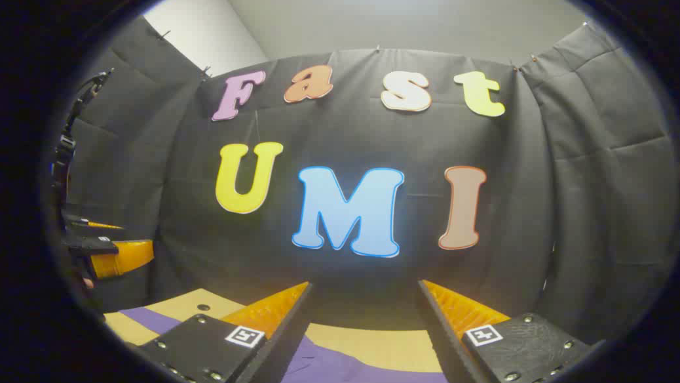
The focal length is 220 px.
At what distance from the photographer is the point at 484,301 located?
1.736ft

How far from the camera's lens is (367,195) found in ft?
2.10

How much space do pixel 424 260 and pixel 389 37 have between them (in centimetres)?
179.6

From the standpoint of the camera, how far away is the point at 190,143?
0.68 metres

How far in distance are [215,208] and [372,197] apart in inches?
22.51

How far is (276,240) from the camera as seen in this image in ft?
2.26

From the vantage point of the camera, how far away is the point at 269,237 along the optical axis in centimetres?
69.2

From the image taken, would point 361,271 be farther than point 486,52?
No

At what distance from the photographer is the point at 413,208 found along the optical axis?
2.018ft

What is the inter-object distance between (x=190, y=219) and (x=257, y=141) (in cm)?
43.8

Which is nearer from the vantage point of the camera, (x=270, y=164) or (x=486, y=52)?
(x=270, y=164)

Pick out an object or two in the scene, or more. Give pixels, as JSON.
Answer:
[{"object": "creased black cloth wall", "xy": [575, 214]}]

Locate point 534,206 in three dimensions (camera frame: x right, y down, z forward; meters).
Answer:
(0.671, 0.060, 0.498)

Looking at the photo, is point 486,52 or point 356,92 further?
point 486,52

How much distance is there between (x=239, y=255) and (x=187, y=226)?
261 millimetres

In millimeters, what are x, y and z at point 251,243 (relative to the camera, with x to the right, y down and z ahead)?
(-327, 211, 696)

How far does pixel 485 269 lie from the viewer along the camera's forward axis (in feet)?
1.81

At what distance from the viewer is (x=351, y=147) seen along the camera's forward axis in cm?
68.2
